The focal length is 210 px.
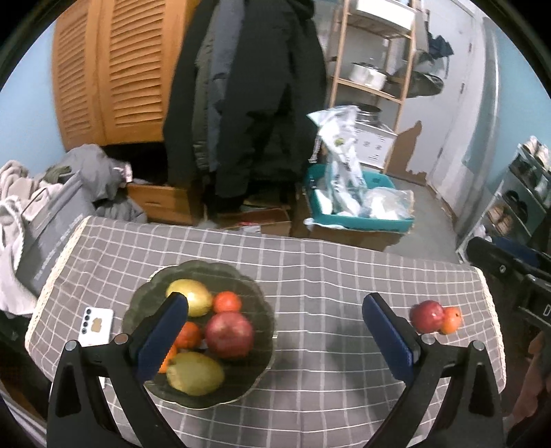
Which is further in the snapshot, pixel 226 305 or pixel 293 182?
pixel 293 182

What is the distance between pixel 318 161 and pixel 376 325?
74.7 centimetres

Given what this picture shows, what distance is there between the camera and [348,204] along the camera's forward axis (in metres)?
0.63

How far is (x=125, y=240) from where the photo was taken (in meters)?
0.40

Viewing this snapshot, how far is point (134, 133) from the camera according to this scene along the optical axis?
0.61 metres

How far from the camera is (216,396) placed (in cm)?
21.5

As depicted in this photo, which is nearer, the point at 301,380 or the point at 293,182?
the point at 301,380

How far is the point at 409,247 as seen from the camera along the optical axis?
1.04 m

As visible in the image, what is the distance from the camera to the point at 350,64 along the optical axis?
73.2 cm

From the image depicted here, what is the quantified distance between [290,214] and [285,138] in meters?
0.35

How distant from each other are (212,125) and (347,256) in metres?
0.48

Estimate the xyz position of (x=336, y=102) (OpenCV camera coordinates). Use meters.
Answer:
(0.306, -0.635, 0.855)

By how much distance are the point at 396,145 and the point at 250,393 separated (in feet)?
6.19

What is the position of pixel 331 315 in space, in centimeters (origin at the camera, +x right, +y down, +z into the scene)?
(9.8, 14.2, 33.3)

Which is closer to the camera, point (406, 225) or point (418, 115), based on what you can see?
point (406, 225)

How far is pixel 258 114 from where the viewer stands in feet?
1.58

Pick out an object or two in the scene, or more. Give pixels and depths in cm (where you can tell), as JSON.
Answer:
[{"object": "orange", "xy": [451, 319]}, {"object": "red apple", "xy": [229, 334], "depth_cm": 25.3}, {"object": "dark green plate", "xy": [255, 299], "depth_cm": 32.5}, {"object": "grey checked tablecloth", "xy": [310, 275], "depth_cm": 38.4}]

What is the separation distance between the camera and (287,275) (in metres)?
0.39
